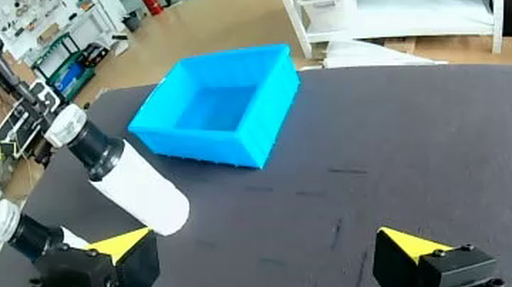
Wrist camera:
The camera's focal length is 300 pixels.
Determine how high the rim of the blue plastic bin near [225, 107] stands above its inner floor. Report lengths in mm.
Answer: 67
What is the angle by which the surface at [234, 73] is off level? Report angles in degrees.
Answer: 83
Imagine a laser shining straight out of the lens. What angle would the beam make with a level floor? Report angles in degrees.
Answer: 43
